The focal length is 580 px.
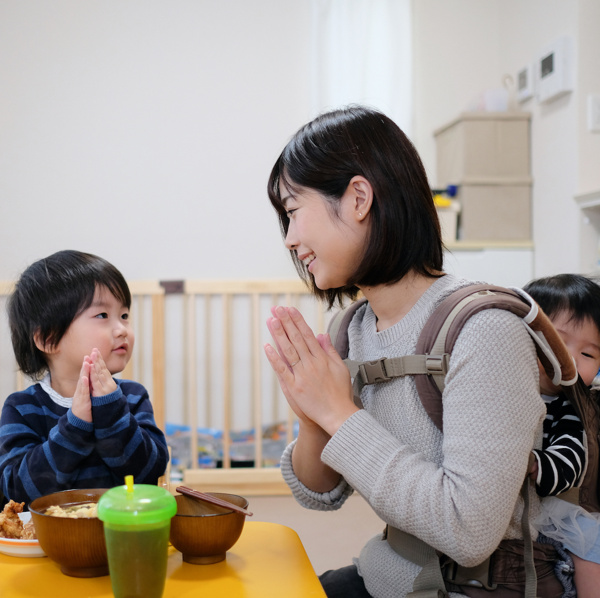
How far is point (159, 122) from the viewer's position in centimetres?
274

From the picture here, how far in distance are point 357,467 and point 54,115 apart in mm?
2542

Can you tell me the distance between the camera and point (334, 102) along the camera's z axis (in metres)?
2.67

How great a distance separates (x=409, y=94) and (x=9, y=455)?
7.50 ft

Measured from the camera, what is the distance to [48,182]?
270 cm

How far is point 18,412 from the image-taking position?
1089 mm

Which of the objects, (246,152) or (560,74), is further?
(246,152)

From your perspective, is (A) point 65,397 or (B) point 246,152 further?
(B) point 246,152

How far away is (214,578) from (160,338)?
2.01m

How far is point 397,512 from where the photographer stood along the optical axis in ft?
2.30

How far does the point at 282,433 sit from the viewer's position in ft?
8.80

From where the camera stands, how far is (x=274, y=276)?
2.79 meters

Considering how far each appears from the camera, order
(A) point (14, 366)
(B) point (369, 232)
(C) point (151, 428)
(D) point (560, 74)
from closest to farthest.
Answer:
(B) point (369, 232), (C) point (151, 428), (D) point (560, 74), (A) point (14, 366)

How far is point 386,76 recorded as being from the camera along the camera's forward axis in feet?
8.75

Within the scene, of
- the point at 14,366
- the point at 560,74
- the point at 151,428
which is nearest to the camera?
the point at 151,428

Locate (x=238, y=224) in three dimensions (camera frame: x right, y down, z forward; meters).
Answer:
(-0.30, -0.36, 2.78)

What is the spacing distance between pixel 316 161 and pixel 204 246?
6.48 feet

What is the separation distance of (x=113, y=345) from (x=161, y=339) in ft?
4.82

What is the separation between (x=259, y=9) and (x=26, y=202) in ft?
4.62

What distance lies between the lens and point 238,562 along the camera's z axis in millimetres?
703

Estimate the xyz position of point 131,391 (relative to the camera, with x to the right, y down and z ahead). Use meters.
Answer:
(-0.34, 0.19, 1.19)

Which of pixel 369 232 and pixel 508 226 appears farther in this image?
pixel 508 226

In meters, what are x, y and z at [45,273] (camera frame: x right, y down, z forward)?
(-0.51, -0.05, 1.17)
